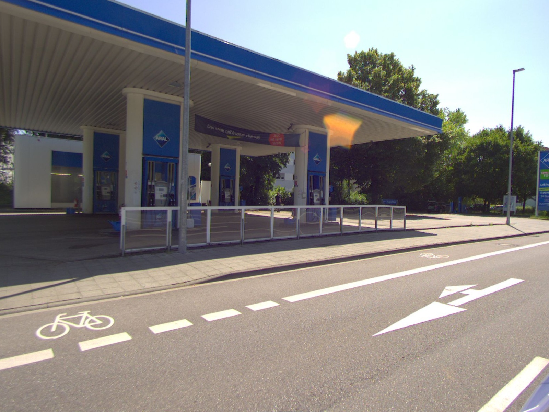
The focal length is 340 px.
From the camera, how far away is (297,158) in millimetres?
16277

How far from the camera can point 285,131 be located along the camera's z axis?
1814 cm

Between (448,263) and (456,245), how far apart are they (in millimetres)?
4394

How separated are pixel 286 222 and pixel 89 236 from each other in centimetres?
816

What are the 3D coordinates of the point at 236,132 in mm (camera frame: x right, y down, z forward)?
(-1526, -2928, 14083)

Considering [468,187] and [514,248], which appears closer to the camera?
[514,248]

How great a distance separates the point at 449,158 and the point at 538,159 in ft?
46.9

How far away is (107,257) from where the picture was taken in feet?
25.6

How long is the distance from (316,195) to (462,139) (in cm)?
4484

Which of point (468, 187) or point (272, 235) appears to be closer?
point (272, 235)

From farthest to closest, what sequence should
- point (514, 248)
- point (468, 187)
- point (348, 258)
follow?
point (468, 187) > point (514, 248) > point (348, 258)

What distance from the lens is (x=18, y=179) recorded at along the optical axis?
2133 centimetres

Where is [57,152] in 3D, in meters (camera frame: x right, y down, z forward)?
(-14.00, -3.33, 22.62)

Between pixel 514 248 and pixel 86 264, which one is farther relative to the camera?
pixel 514 248

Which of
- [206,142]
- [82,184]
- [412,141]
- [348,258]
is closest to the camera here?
[348,258]

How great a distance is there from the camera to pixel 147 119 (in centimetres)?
1178

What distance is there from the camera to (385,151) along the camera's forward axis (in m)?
30.2

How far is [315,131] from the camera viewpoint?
16.6 metres

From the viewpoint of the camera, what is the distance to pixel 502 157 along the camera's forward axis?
134 ft

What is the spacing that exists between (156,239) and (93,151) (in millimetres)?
10969

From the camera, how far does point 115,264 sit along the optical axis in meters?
7.22

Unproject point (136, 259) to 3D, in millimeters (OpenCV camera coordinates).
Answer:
(-3050, 1135, 7680)

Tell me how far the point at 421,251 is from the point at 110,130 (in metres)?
17.1
